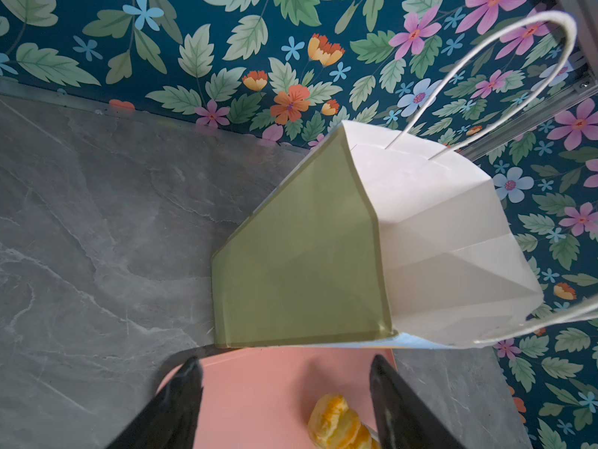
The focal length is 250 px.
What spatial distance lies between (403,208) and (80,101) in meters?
0.456

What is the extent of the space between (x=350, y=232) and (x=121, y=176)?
0.325 meters

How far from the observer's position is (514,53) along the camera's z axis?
1.551 feet

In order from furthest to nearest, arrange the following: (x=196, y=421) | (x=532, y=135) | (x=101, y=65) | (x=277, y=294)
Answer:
(x=532, y=135)
(x=101, y=65)
(x=277, y=294)
(x=196, y=421)

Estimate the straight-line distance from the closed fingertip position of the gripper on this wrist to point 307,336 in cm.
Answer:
6.7

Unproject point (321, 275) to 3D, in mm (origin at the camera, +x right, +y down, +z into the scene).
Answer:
(13, 29, 151)

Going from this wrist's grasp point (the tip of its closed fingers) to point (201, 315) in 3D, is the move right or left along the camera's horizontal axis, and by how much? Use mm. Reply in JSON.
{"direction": "left", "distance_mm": 120}

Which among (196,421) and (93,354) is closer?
(196,421)

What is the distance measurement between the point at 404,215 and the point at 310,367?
0.240 m

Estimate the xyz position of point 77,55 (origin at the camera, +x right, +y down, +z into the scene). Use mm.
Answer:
(-273, -195, 296)

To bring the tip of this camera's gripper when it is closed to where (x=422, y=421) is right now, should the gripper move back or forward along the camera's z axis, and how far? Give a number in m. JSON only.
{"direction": "back", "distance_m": 0.029}

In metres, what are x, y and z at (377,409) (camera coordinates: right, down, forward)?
(0.028, 0.063, 0.091)

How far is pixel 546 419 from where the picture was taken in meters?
0.641

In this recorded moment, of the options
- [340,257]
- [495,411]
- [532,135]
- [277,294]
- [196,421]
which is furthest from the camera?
[532,135]

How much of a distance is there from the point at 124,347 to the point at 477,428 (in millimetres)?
677

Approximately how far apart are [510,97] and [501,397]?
658 millimetres

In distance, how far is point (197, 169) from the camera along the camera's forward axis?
0.383 metres

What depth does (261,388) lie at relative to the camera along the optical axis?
1.037 feet

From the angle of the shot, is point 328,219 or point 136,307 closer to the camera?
point 328,219

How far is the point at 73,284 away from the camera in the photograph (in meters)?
0.253

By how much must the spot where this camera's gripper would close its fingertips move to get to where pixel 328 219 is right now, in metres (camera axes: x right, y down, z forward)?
(0.022, -0.055, 0.055)

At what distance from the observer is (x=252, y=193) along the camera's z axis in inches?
16.71

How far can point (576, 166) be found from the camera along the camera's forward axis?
23.81 inches

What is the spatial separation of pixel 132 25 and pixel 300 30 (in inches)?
8.15

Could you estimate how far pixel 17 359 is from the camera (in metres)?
0.213

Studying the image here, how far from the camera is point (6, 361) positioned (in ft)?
0.686

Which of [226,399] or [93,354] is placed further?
[226,399]
